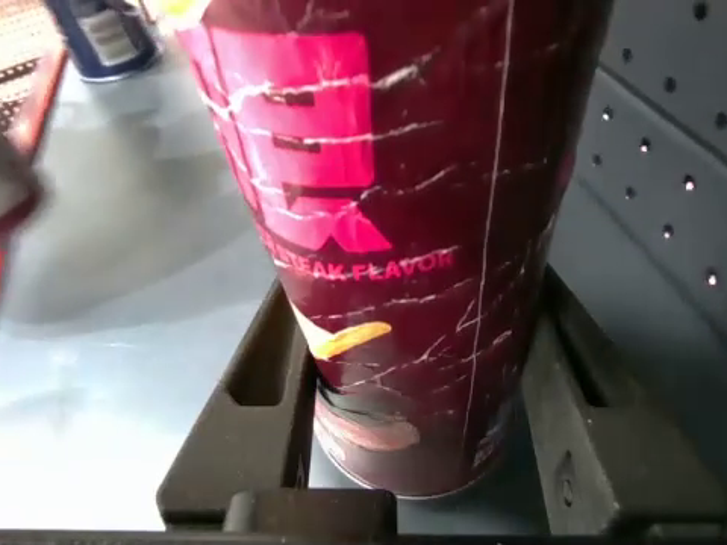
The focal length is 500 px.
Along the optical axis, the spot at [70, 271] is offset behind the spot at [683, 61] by 10.3cm.
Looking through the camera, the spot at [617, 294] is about 20.0cm away.
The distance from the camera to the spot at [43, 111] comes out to 39.1cm.
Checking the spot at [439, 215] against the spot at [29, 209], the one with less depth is the spot at [439, 215].
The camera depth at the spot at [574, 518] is 8.1cm.
